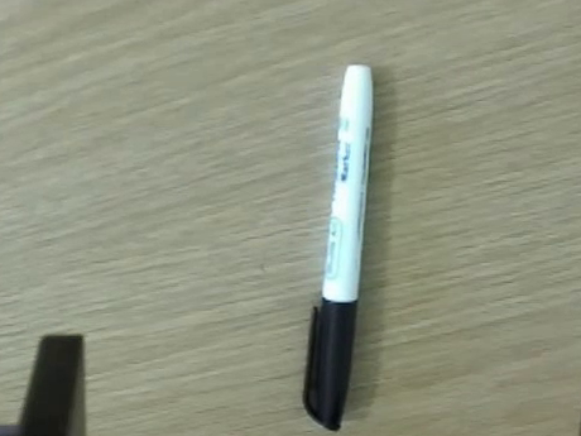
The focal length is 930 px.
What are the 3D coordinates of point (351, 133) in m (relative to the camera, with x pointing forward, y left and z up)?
(0.343, -0.021, 0.030)

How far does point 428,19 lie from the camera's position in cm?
34.5

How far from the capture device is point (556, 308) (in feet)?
1.239

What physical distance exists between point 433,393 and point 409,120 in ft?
0.360

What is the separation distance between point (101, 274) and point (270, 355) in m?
0.074

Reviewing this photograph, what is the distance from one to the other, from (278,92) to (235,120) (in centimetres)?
1.9

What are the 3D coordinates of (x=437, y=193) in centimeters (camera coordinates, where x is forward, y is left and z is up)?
(36.1, -5.4, 0.9)

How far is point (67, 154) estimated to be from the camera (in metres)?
0.337

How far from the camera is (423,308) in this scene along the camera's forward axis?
0.370m

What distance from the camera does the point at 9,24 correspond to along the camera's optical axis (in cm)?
32.4

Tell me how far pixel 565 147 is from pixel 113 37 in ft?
0.567

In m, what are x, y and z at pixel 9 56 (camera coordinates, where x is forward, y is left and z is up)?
(0.326, 0.101, 0.058)

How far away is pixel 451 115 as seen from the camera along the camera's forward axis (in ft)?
1.164

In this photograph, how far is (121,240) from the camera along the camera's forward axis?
1.137 feet

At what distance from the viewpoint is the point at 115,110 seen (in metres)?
0.336

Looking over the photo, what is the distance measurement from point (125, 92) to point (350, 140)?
84 mm

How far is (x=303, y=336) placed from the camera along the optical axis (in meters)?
0.365

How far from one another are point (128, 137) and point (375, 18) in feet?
0.324
